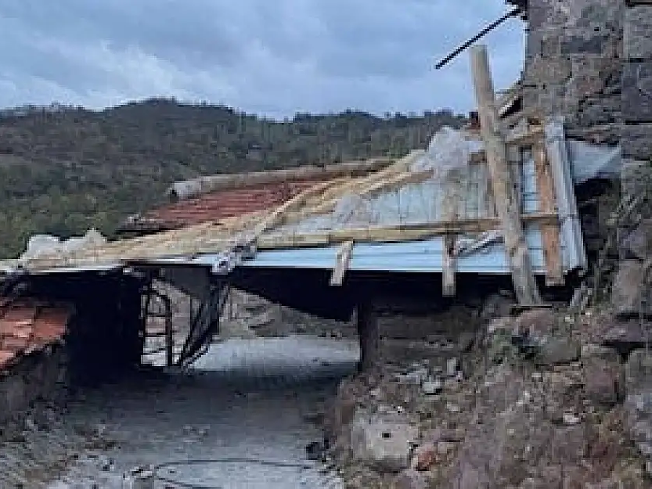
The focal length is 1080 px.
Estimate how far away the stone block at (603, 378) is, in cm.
626.6
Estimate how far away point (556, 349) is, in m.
6.855
